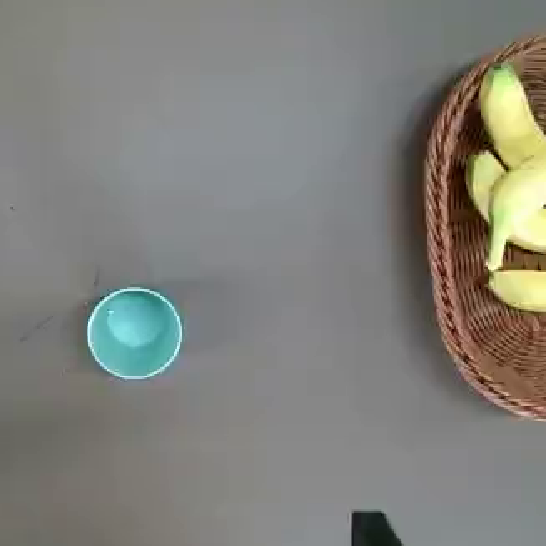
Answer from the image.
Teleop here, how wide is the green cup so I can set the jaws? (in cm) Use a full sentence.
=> A gripper closing on the green cup needs an opening of about 8.7 centimeters.
